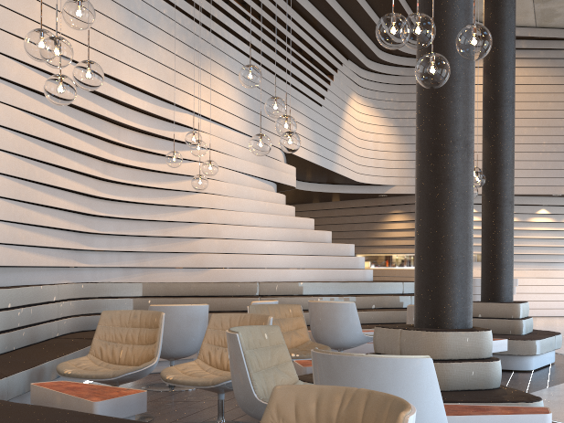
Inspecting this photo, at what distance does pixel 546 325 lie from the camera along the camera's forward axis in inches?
601

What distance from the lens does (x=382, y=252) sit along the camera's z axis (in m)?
18.6

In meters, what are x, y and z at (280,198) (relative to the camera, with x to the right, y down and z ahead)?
(-0.02, -0.18, 11.61)

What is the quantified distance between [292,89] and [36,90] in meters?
6.40

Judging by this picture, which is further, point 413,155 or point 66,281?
point 413,155

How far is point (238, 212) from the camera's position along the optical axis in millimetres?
10243

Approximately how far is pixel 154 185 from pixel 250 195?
1.85 meters

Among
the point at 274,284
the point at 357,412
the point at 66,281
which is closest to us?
the point at 357,412

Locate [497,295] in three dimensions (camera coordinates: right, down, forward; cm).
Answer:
(248, 96, 909)

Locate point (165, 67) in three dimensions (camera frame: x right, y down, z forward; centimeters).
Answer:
(-123, -153, 889)

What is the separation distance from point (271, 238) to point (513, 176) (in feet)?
10.5

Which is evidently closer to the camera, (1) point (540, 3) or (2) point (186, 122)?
(2) point (186, 122)

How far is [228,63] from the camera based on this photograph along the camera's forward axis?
10470mm

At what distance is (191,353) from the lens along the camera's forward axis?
7.17 meters

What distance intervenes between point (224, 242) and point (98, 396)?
18.1 ft

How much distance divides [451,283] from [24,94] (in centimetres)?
385

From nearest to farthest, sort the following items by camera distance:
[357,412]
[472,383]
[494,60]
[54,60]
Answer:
1. [357,412]
2. [54,60]
3. [472,383]
4. [494,60]

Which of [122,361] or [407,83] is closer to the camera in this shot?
[122,361]

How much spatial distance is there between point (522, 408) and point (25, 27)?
488 centimetres

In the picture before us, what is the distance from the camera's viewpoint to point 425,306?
5.00 metres

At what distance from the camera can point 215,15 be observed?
10134 mm

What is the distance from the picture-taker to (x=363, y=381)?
299cm

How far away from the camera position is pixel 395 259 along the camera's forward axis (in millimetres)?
18857
